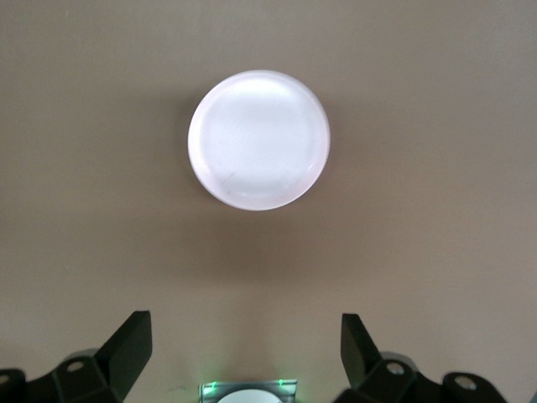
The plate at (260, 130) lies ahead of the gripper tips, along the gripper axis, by 28.8 cm.
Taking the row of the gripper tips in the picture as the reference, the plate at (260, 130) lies above it.
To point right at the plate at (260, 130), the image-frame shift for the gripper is up.
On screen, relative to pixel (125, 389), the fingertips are higher.
